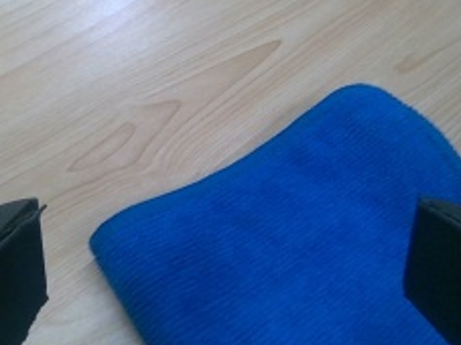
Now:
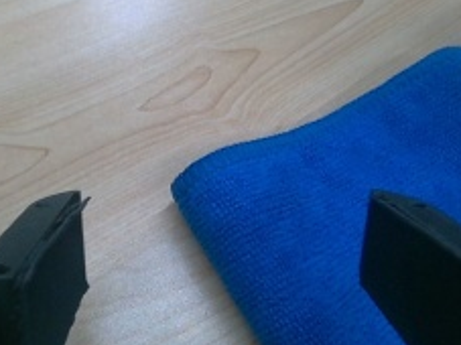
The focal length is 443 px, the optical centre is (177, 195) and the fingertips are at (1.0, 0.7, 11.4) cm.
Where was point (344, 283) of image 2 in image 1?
[247, 320]
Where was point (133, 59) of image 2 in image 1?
[62, 123]
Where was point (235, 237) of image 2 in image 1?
[139, 290]
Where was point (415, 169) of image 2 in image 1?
[322, 203]
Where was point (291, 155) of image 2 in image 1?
[199, 204]
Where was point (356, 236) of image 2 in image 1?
[263, 273]
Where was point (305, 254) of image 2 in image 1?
[206, 298]
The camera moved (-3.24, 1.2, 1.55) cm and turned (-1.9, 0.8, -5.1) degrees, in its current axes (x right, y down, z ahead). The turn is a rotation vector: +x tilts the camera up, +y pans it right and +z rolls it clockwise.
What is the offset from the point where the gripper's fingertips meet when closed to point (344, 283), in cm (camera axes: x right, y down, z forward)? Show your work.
Same point in image 1: (247, 320)
Lens distortion: small
With the camera's turn undone = (247, 320) rotated by (1.9, -0.8, 5.1) degrees = (229, 309)
Disparity in x = 229 - 344 = -115 px
Pixels from centre = 229 - 177 = 52 px
Depth = (focal length * move right - pixels from centre * move ahead) / disparity = (443 * (-3.24) - 52 * 1.55) / (-115) = (-1435.32 - 80.6) / (-115) = -1515.92 / (-115) = 13.2 cm
Right of the camera = (x - centre x) * depth / focal length = (344 - 177) * 13.2 / 443 = 5.0 cm
Down from the camera = (y - centre y) * depth / focal length = (283 - 195) * 13.2 / 443 = 2.6 cm
Offset = (right, down, depth) - fingertips = (5.0, 2.6, 13.2) - (1.0, 0.7, 11.4) = (4.0, 1.9, 1.8) cm
Between the fingers? no
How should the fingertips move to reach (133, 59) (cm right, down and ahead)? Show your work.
Same point in image 1: (62, 123)
Lens distortion: small
With the camera's turn undone = (62, 123) rotated by (1.9, -0.8, 5.1) degrees = (62, 97)
Disparity in x = 62 - 133 = -71 px
Pixels from centre = 62 - 177 = -115 px
Depth = (focal length * move right - pixels from centre * move ahead) / disparity = (443 * (-3.24) - (-115) * 1.55) / (-71) = (-1435.32 - (-178.25)) / (-71) = -1257.07 / (-71) = 17.7 cm
Right of the camera = (x - centre x) * depth / focal length = (133 - 177) * 17.7 / 443 = -1.8 cm
Down from the camera = (y - centre y) * depth / focal length = (59 - 195) * 17.7 / 443 = -5.4 cm
Offset = (right, down, depth) - fingertips = (-1.8, -5.4, 17.7) - (1.0, 0.7, 11.4) = (-2.8, -6.1, 6.3) cm
Between the fingers? no
